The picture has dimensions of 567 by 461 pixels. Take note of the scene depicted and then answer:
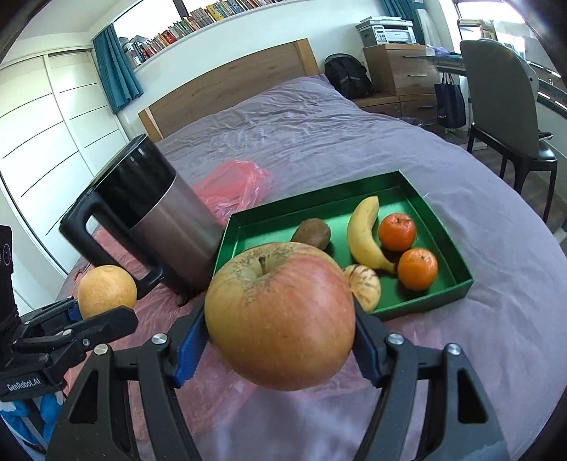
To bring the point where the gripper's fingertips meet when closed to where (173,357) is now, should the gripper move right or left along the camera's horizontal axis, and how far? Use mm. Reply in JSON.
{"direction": "left", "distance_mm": 40}

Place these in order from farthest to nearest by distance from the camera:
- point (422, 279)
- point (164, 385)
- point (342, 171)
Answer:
point (342, 171) → point (422, 279) → point (164, 385)

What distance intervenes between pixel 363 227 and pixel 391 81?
158.5cm

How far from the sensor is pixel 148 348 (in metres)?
0.066

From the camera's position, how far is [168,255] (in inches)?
10.66

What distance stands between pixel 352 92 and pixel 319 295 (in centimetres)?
169.4

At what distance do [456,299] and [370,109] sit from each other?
1.534 m

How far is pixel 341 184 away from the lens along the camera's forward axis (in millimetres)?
325

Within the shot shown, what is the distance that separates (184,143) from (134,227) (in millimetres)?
1266

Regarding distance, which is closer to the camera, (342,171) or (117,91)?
(342,171)

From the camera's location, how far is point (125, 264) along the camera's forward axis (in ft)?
1.445

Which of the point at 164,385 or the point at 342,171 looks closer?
the point at 164,385

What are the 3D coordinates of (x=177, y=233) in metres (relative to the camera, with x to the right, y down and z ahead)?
(-0.131, -0.004, 0.268)

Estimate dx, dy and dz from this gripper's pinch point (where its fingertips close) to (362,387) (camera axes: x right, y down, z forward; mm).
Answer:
(71, 89, 11)

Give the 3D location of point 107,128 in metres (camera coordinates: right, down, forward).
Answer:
(-1.491, -0.960, 1.313)

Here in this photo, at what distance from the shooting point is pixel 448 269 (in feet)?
0.616

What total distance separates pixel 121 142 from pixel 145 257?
1974mm

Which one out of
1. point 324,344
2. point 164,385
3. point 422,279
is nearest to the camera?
point 164,385

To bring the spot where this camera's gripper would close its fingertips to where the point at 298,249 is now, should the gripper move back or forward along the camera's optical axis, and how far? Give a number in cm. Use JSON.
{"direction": "back", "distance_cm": 2.9}

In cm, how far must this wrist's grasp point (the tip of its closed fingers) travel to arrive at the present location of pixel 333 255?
15.7

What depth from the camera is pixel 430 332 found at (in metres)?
0.148

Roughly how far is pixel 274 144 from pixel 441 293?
0.645m

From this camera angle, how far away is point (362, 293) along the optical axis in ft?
0.599

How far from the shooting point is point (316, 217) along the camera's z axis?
0.333m

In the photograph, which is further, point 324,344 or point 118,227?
point 118,227

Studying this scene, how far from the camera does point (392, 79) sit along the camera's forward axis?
109.3cm

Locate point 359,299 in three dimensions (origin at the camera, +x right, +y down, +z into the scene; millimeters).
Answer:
(75, 56, 181)
